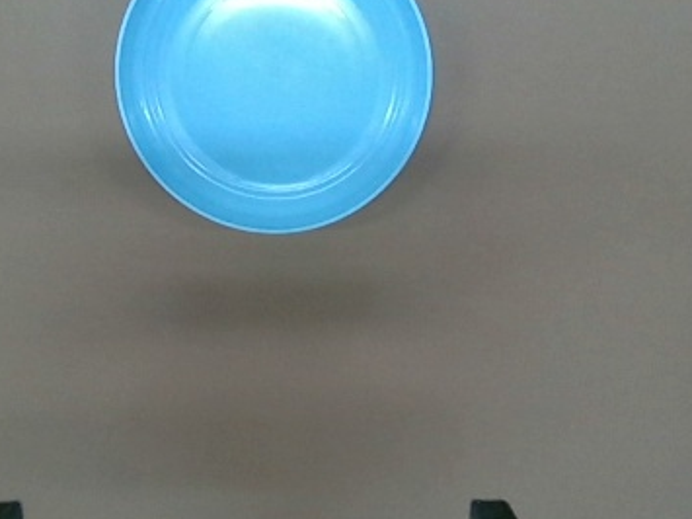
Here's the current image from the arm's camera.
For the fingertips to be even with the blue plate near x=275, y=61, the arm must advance 0.337 metres.
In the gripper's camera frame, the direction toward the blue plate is up.
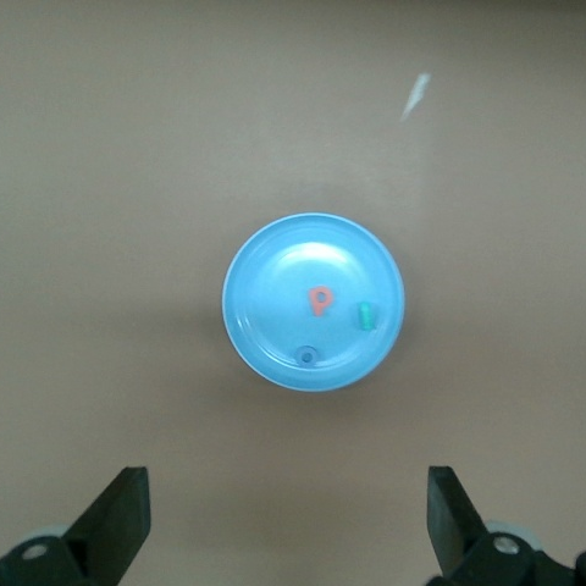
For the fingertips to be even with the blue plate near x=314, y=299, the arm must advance 0.378 metres.
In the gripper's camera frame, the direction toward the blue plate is up.
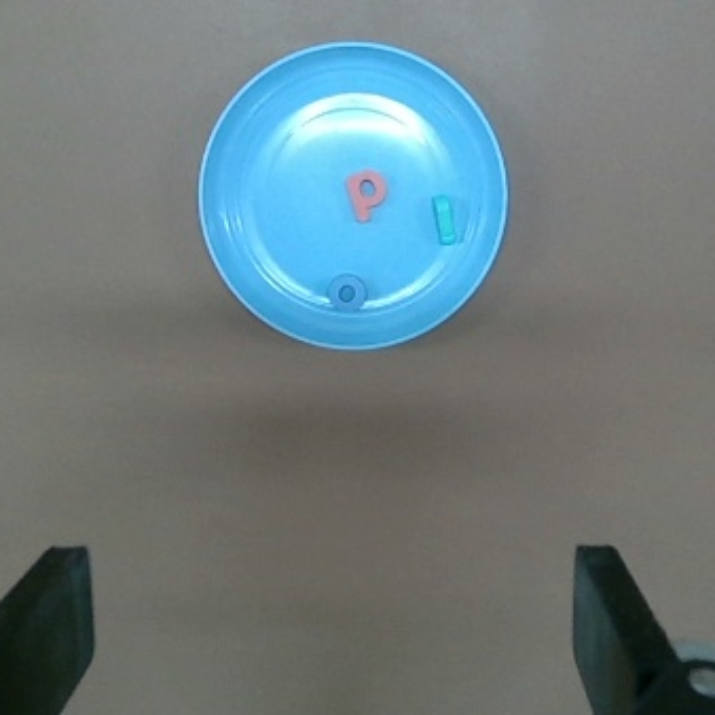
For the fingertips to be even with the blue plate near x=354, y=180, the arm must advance 0.389 metres.
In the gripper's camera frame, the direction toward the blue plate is up.
